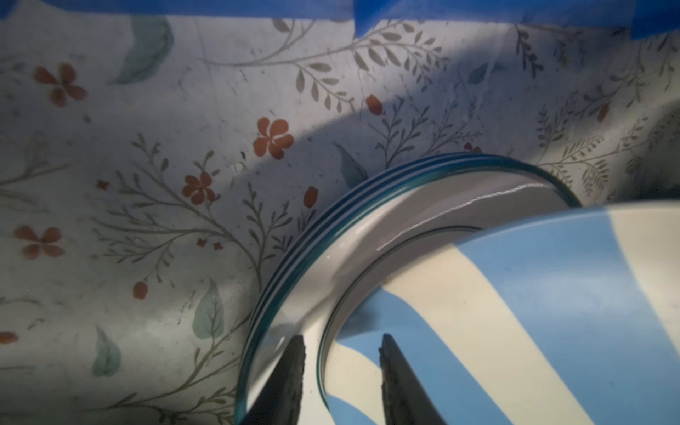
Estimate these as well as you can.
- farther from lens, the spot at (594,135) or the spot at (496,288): The spot at (594,135)
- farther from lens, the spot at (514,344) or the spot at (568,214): The spot at (514,344)
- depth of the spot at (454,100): 12.0 cm
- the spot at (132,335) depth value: 10.8 cm
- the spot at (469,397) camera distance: 10.9 cm
